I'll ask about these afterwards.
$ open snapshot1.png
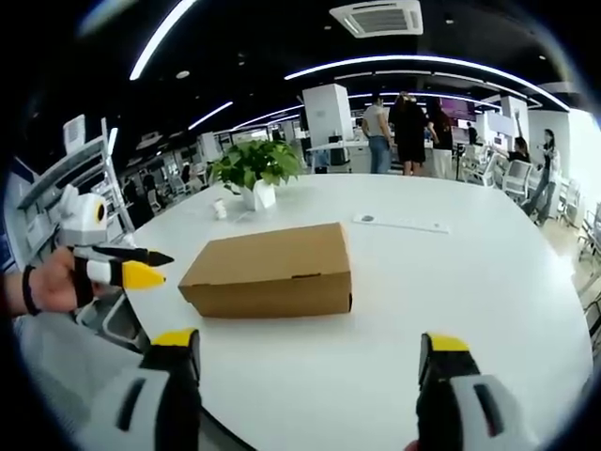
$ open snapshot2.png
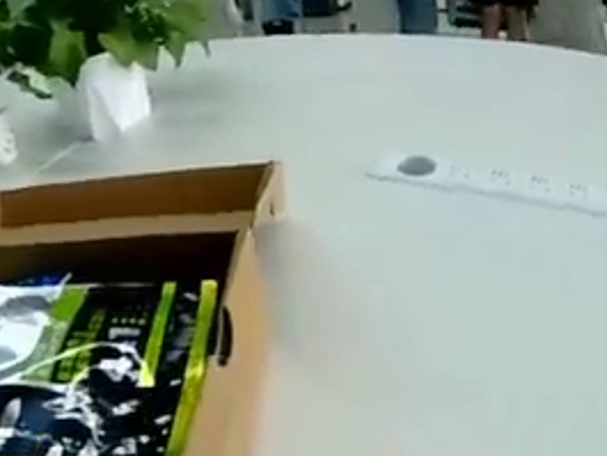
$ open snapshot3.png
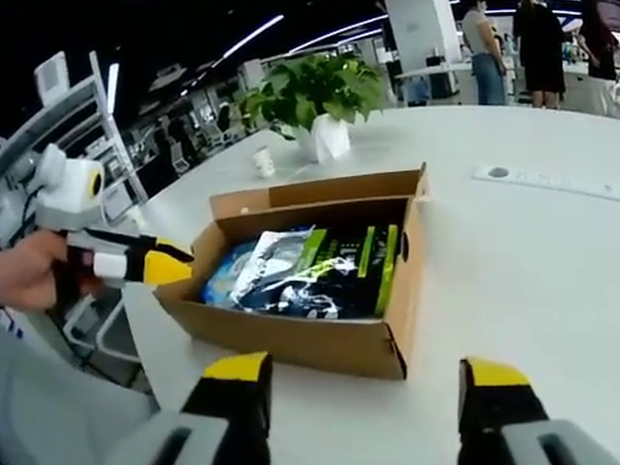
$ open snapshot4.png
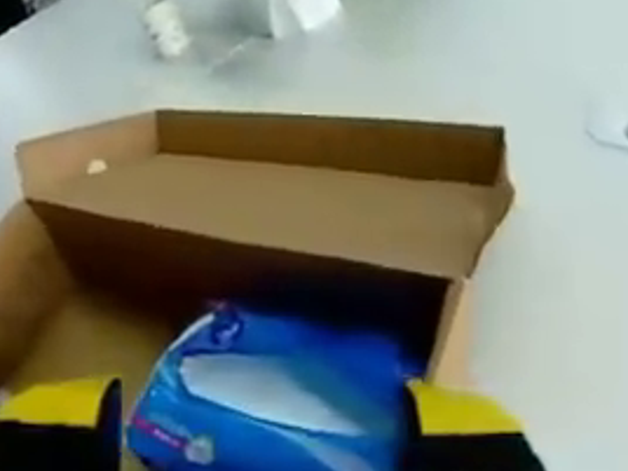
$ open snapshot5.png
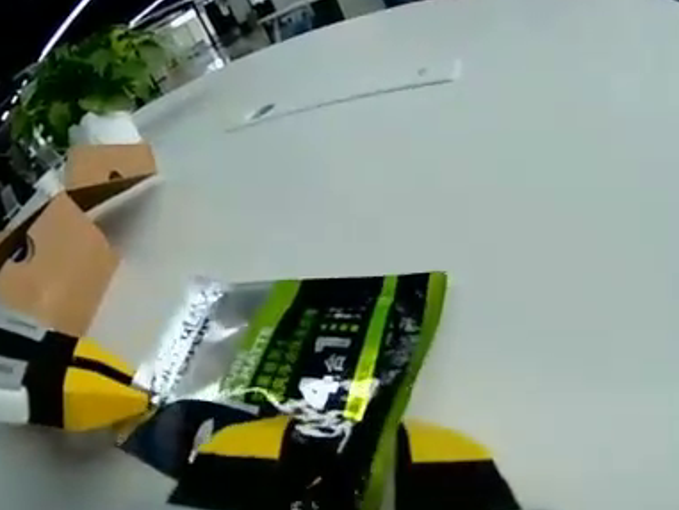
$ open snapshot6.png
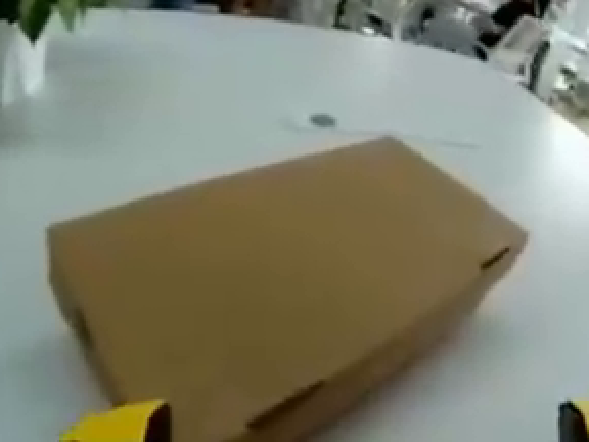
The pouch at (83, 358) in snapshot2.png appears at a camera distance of 21cm.
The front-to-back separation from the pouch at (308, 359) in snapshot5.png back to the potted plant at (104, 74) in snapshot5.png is 40cm.
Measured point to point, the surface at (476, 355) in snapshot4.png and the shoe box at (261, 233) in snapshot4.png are 14cm apart.
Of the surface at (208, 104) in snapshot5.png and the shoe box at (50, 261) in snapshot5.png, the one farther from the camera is the surface at (208, 104) in snapshot5.png.
